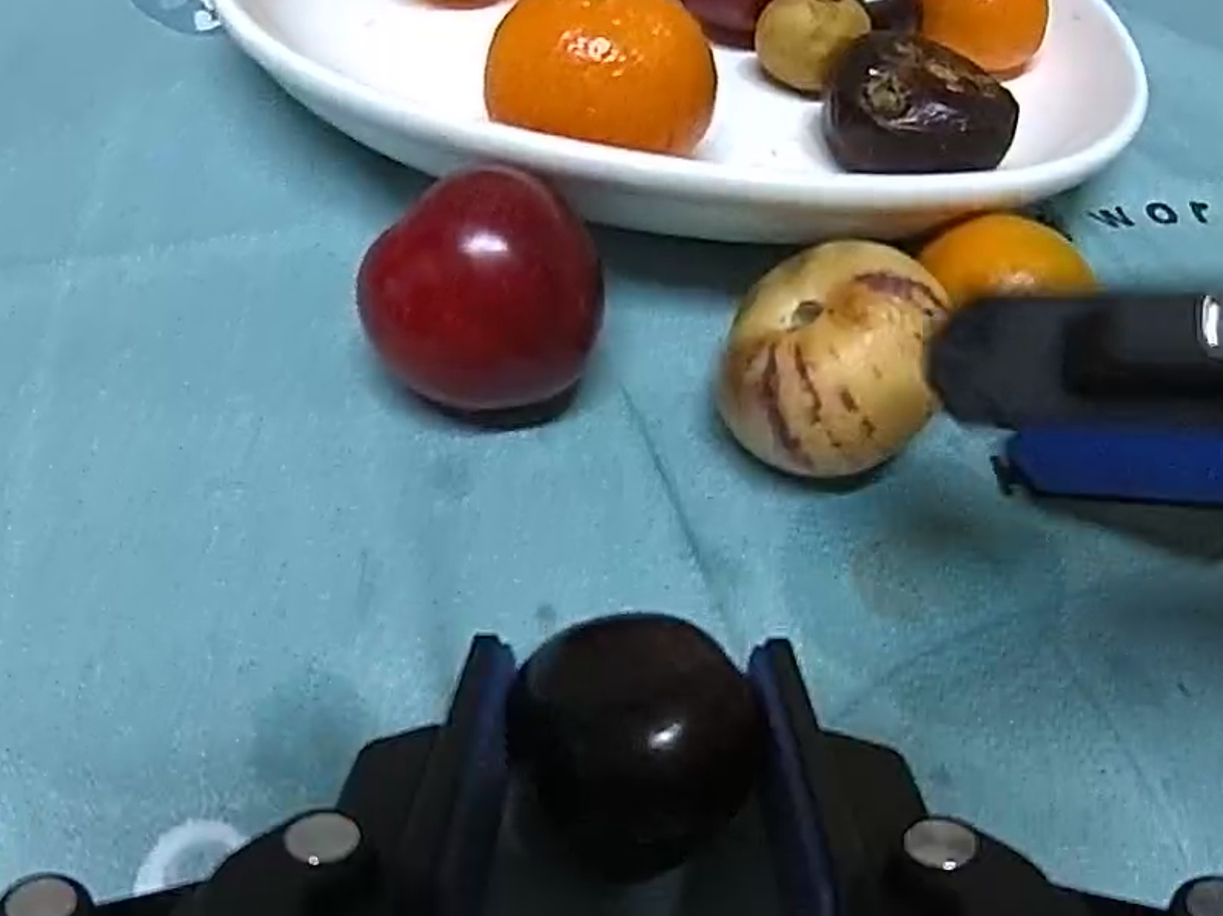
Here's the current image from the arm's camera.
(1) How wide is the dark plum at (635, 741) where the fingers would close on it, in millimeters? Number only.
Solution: 28
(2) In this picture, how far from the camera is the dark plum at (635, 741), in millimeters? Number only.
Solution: 100
